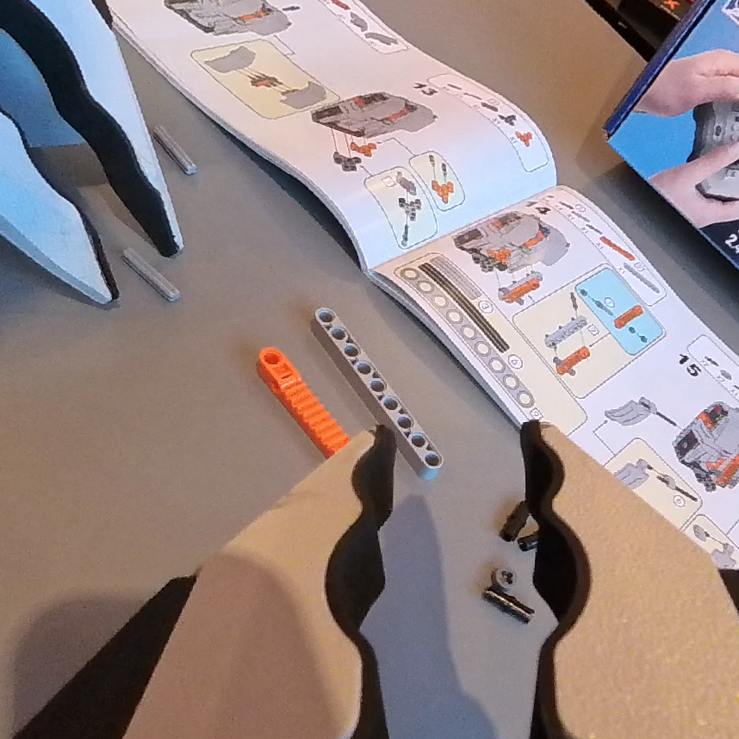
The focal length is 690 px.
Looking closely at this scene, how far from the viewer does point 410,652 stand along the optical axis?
0.19m

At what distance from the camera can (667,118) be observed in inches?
12.65

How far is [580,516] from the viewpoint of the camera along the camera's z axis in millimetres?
99

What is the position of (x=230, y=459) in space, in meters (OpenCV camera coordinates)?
(-0.040, 0.031, 0.219)

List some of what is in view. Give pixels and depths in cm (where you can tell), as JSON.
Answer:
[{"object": "black pins", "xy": [529, 543]}, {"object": "beam", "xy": [376, 405], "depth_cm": 23.7}, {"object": "rod", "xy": [152, 275], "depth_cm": 25.2}]

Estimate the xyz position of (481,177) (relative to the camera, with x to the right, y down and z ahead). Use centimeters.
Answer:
(5.3, -7.7, 31.6)

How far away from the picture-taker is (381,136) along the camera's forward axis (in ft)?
1.02

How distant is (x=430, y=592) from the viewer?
0.20m

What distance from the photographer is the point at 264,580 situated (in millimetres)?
93

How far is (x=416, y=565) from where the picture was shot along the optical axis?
20.8 centimetres

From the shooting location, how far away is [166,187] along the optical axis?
259 mm
